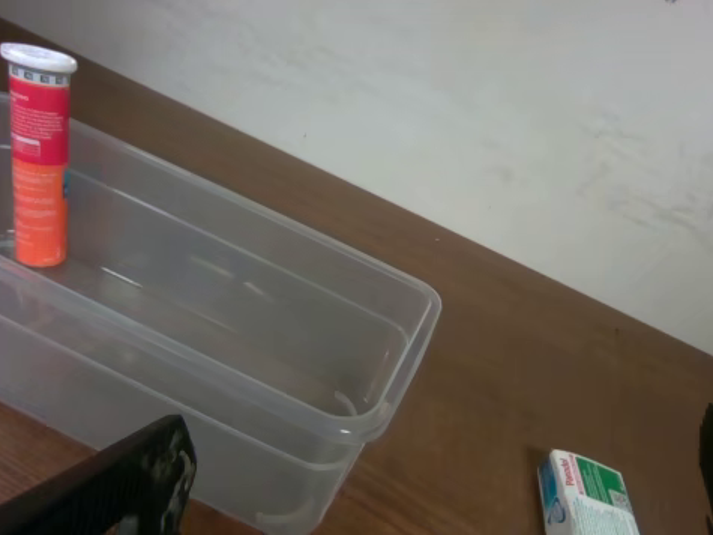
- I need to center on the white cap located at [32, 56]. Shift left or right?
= left
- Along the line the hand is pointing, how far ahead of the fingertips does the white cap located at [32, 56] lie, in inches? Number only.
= 8.7
